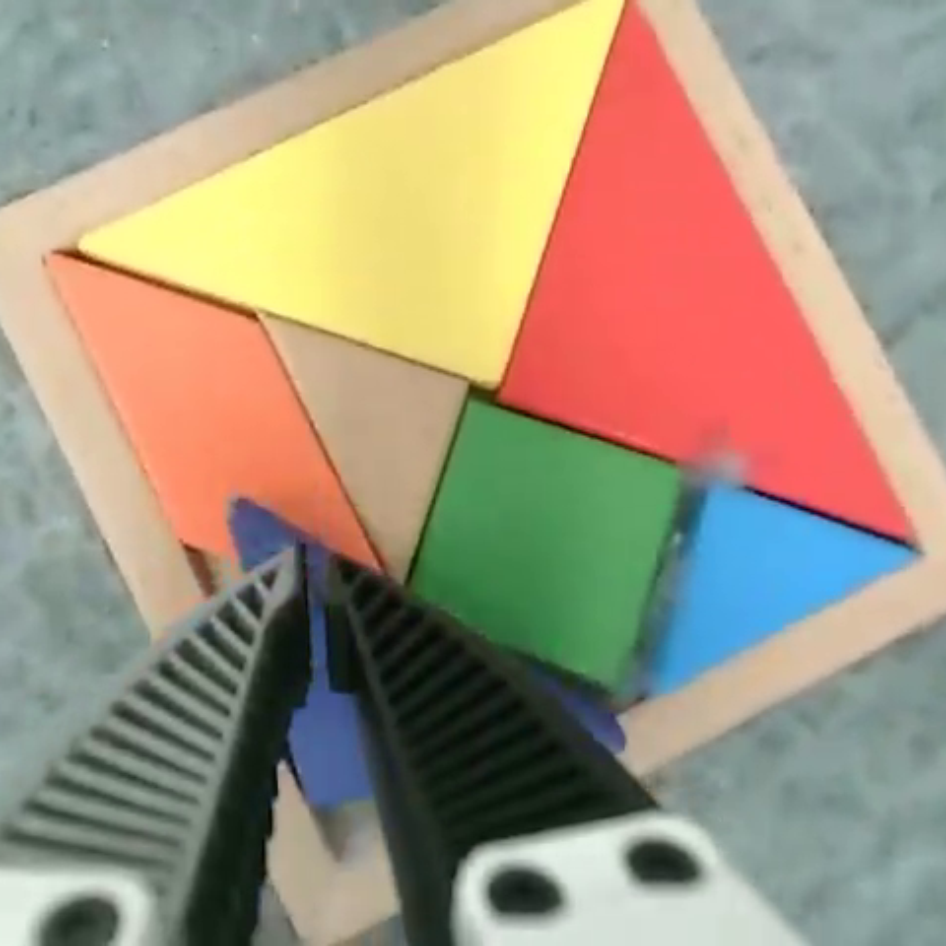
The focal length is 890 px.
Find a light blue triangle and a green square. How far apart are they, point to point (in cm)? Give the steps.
Light blue triangle: pixel (771, 572), depth: about 13.5 cm
Green square: pixel (550, 535), depth: about 13.5 cm
Gap across the image: about 3.4 cm
Depth gap = 13.5 - 13.5 = 0.0 cm
Distance = sqrt(gap across the image^2 + depth gap^2) = sqrt(3.4^2 + 0.0^2) = 3.4 cm
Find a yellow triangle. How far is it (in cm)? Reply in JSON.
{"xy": [365, 217], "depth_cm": 13.8}
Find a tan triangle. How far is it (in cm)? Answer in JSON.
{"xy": [375, 432], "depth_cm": 13.6}
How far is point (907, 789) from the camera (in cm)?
14.3
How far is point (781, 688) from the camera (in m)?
0.136
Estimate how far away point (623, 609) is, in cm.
13.4
